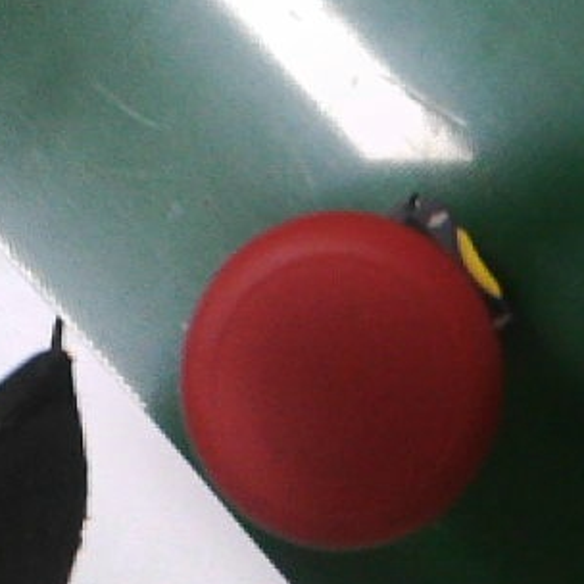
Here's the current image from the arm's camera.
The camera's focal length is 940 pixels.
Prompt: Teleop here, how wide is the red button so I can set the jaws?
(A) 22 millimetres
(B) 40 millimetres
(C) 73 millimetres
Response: B

